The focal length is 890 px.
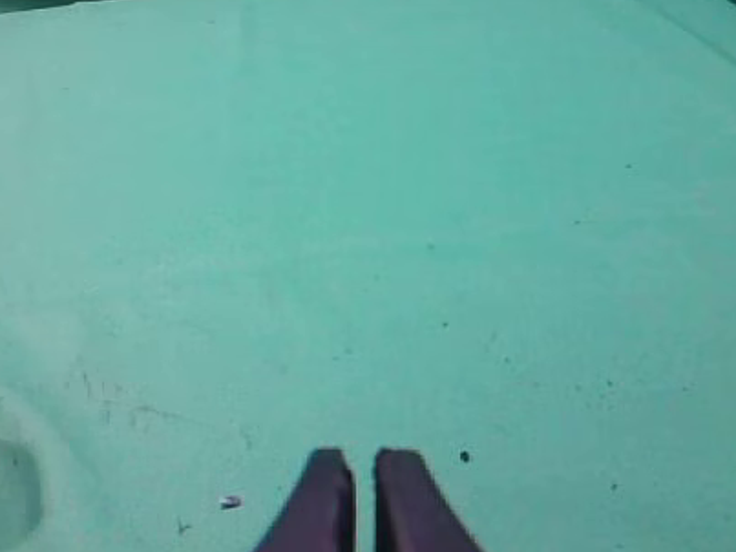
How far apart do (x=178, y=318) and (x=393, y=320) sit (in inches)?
3.59

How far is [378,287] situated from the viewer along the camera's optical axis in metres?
0.373

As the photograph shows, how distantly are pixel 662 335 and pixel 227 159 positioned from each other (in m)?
0.246

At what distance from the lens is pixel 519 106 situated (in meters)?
0.479

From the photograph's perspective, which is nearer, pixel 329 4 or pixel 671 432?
pixel 671 432

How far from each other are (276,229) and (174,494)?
0.495 feet

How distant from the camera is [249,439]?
0.316 m

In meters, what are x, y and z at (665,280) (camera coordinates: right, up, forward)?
(0.117, -0.002, 0.354)

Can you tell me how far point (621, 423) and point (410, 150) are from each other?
7.99 inches

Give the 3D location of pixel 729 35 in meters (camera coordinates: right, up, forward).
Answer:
(0.205, 0.136, 0.510)

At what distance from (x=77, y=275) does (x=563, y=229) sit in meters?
0.218

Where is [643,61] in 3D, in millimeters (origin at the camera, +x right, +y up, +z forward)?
(153, 120, 499)

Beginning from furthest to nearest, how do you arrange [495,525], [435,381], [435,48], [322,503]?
[435,48], [435,381], [495,525], [322,503]

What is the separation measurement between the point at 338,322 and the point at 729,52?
0.287m

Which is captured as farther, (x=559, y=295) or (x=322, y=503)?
(x=559, y=295)

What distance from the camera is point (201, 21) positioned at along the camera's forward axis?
2.074 ft

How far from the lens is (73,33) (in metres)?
0.641

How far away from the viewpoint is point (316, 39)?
1.907 feet

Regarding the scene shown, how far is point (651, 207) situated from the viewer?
39.2 centimetres

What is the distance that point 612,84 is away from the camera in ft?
1.586

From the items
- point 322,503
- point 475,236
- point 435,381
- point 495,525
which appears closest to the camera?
point 322,503

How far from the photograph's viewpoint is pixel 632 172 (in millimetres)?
415

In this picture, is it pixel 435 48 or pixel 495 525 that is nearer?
pixel 495 525
